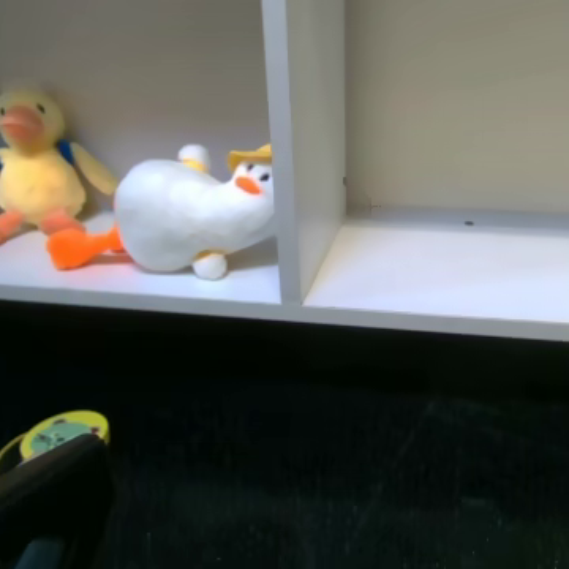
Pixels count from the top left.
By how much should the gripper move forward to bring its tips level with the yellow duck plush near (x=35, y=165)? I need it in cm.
34
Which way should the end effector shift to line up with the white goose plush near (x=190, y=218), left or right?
left
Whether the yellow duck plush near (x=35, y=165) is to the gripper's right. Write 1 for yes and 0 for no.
0
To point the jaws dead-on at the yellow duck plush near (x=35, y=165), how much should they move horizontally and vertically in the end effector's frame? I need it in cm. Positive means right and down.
(-27, 4)
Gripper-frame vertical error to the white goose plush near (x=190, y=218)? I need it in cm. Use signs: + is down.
4
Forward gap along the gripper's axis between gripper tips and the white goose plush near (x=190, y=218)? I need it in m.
0.24
